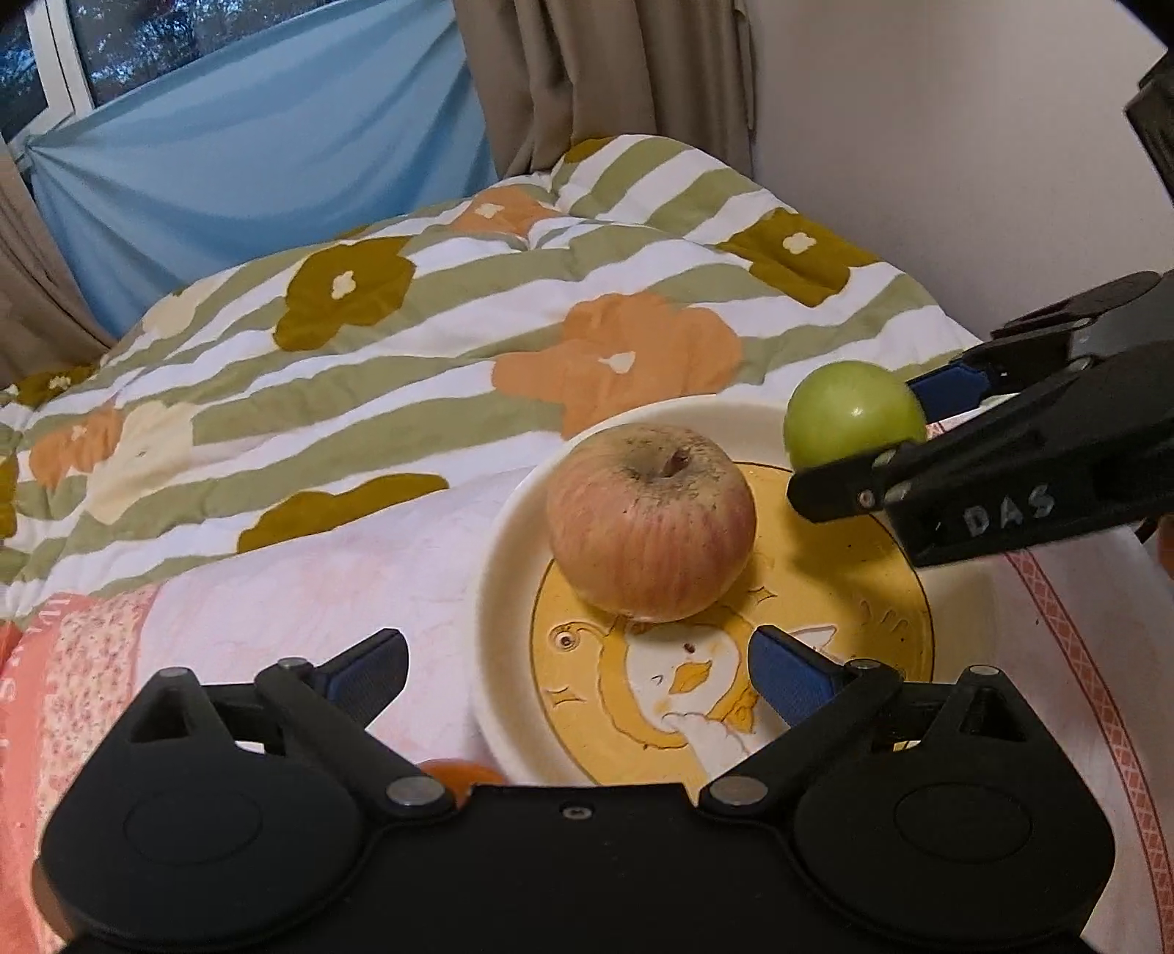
Say which is nearer to the lens: the large red-yellow apple at <650, 511> or the blue cloth at <344, 117>.
It looks like the large red-yellow apple is nearer.

I'm wondering how far the blue cloth at <344, 117> is from the large red-yellow apple at <650, 511>.
About 1333 millimeters.

Planning a pinch grasp: is the large red-yellow apple at <650, 511> narrower than the 40 millimeters finger gap? Answer yes or no.
no

How far back from the lens is the flowered quilt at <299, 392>?
Approximately 634 millimeters.

